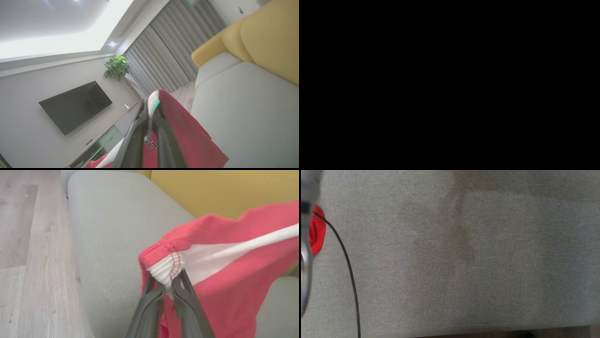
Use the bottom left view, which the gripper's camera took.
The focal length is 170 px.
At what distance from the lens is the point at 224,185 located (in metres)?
0.707

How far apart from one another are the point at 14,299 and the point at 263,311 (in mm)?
979

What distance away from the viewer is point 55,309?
2.516 feet

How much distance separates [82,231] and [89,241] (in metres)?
0.091

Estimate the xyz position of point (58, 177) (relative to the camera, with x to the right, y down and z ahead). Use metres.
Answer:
(-1.052, -0.884, 2.012)

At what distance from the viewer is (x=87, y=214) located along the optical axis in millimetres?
736

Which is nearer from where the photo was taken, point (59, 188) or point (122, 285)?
point (122, 285)

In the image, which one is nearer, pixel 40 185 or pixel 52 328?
pixel 52 328

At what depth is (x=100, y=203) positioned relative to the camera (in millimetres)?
795

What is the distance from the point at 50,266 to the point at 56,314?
316 mm

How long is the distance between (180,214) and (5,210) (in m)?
1.375

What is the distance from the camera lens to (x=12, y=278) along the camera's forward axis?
0.866 meters

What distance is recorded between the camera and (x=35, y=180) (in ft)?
6.133

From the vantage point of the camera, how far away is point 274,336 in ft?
1.126

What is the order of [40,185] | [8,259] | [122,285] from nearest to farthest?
[122,285]
[8,259]
[40,185]

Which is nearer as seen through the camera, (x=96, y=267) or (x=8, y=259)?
(x=96, y=267)

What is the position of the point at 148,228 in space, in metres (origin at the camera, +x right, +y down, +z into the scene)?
(-0.003, -0.101, 0.658)

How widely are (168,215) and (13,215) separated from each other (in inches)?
48.15

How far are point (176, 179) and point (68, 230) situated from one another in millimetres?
820

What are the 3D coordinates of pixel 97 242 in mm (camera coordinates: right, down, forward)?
(-177, -39, 591)

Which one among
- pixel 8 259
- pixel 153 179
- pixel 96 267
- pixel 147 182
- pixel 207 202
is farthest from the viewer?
pixel 153 179

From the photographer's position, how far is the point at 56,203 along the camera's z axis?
151.8 centimetres

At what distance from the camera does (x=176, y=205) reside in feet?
2.970
